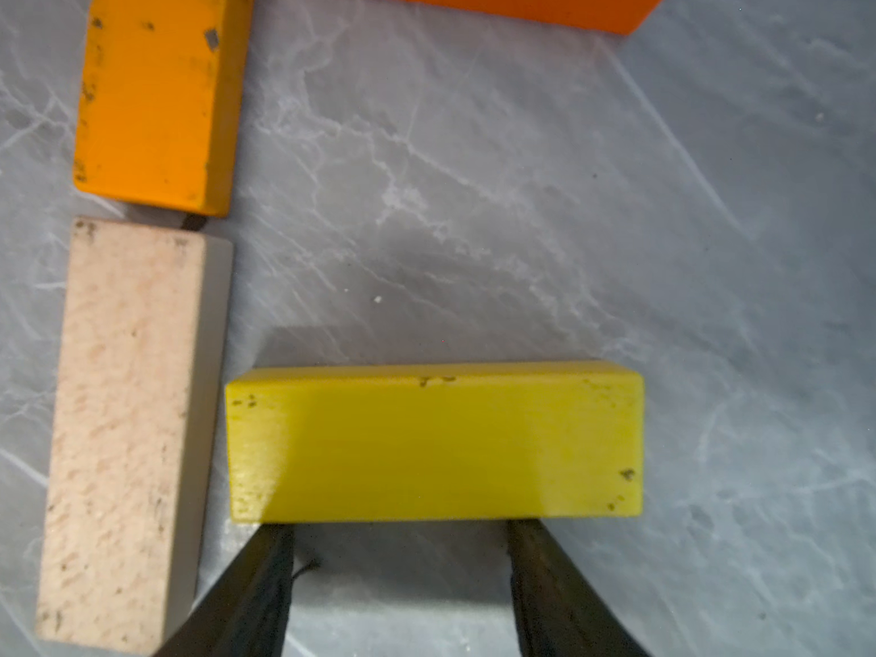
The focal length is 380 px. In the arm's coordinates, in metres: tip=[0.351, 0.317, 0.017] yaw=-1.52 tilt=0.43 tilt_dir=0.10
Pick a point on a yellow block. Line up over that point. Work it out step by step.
Yellow block: pixel (436, 442)
Spot straight below the gripper: (406, 515)
Offset right in the picture ≈ 0.006 m
Offset up in the picture ≈ 0.025 m
Picture right, in the arm's axes = (cos(yaw), sin(yaw)) = (cos(-1.52), sin(-1.52)) = (0.051, -0.999)
Picture up, in the arm's axes = (-sin(yaw), cos(yaw)) = (0.999, 0.051)
Move = offset right · picture right + offset up · picture up = 0.006 · (0.051, -0.999) + 0.025 · (0.999, 0.051) = (0.025, -0.005) m
New position = tip + move = (0.351, 0.317) + (0.025, -0.005) = (0.376, 0.312) m
Distance to move = √(0.025² + (-0.005)²) = 0.025 m
Lined up already (within 0.02 m)? 0.025 ≥ 0.02, so no
